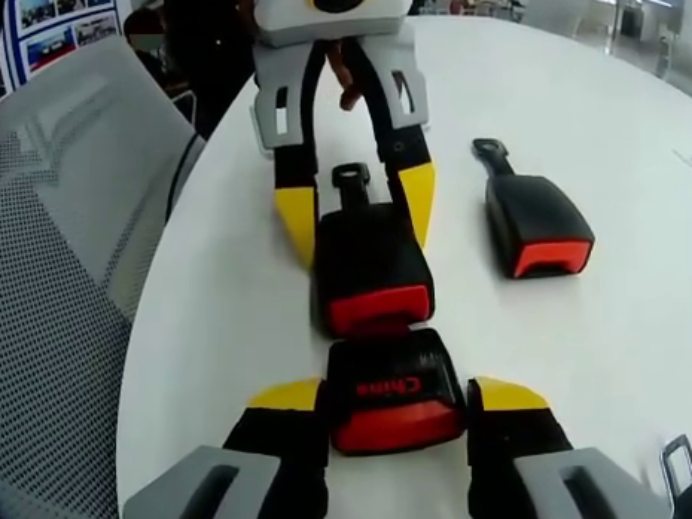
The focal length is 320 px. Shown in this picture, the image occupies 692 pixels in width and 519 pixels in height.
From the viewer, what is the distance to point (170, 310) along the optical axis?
17.7 centimetres

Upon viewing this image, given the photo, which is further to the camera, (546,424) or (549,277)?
(549,277)

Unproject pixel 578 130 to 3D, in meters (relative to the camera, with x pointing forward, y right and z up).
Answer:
(0.264, 0.260, 0.147)

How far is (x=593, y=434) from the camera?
88 mm

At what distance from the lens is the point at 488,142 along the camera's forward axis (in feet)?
0.80

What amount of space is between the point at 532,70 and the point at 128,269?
0.71 m

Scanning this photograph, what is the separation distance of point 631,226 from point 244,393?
272 mm

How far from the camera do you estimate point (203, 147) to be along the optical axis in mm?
351

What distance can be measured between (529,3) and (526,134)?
1896 mm

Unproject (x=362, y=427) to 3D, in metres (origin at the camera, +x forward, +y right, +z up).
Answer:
(0.097, 0.004, -0.058)

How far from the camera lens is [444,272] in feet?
0.54

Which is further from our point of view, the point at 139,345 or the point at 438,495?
the point at 139,345

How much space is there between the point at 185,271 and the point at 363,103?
28.7cm

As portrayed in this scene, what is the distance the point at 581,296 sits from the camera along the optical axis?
0.446 feet

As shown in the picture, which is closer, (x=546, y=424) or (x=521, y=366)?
(x=546, y=424)

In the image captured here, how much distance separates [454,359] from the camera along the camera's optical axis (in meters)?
0.13

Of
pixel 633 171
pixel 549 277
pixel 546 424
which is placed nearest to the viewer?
pixel 546 424

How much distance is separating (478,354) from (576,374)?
0.05 meters

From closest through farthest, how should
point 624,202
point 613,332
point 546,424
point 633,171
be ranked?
point 546,424, point 613,332, point 624,202, point 633,171

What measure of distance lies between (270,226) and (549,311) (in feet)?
0.60

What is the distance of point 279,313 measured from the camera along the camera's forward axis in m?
0.16

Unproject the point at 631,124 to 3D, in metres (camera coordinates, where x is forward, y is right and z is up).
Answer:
(0.274, 0.397, 0.191)

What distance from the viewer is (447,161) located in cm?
24.1
